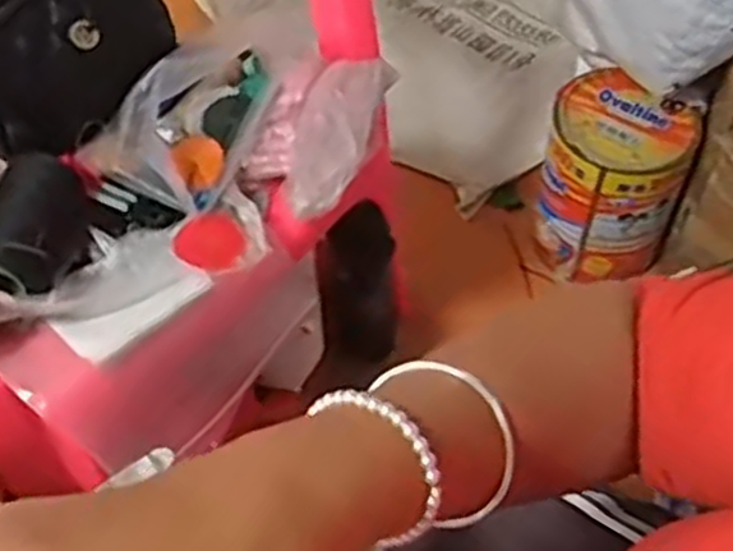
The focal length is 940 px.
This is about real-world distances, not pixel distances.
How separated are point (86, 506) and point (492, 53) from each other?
3.686 ft

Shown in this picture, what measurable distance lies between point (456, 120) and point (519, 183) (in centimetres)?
12.2

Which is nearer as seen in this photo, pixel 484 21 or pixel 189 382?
pixel 189 382

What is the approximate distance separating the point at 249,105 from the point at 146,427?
268 mm

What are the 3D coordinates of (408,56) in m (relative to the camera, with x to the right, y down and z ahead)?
(0.052, -0.276, 1.179)

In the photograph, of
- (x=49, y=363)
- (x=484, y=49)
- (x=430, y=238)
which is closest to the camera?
(x=49, y=363)

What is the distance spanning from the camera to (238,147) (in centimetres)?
74.6

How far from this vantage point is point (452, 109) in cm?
118.1

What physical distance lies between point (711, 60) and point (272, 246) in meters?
0.45

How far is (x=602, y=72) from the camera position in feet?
3.22

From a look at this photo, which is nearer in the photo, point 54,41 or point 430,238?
point 54,41

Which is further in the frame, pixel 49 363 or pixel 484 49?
pixel 484 49

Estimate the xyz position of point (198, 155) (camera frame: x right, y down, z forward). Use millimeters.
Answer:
(-133, -95, 743)

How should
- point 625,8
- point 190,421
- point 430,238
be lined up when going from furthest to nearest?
point 430,238 > point 625,8 > point 190,421

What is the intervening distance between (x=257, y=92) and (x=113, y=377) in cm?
26.0

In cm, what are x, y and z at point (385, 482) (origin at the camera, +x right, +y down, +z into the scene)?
(0.6, 6.2, 28.3)

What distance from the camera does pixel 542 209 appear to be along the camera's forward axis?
3.420ft

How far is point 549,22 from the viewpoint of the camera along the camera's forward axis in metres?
1.24

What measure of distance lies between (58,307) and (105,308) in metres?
0.03

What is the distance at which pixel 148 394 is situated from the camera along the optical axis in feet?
2.30

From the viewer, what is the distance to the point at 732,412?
29.9 cm

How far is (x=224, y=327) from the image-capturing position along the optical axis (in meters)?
0.73

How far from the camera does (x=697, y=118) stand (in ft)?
3.12
